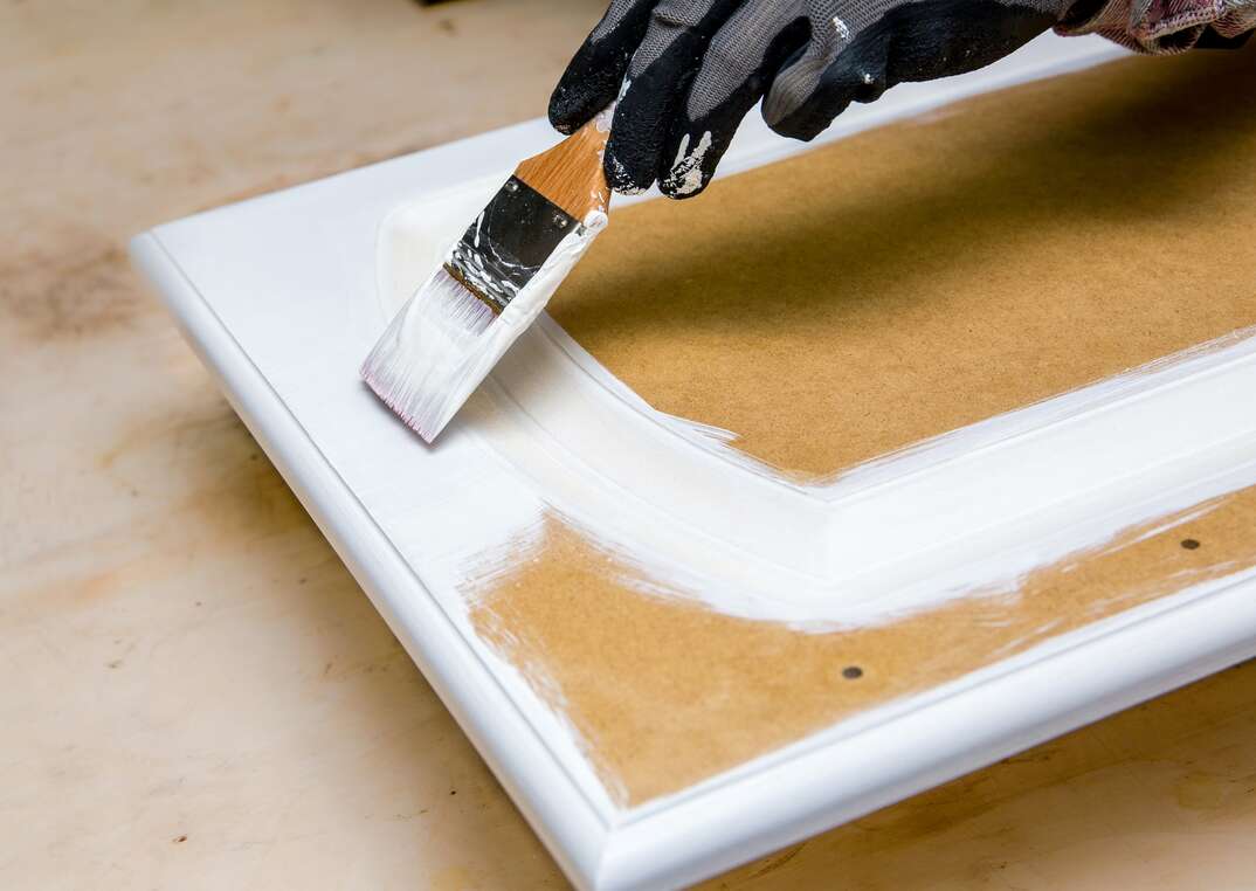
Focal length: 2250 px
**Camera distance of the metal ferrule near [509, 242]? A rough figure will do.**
83 cm

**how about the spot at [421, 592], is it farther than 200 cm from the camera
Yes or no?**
No

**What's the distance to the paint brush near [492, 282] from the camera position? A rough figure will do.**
82 cm

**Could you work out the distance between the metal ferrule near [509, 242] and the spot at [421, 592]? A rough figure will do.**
14 cm

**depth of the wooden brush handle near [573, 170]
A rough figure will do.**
82 cm

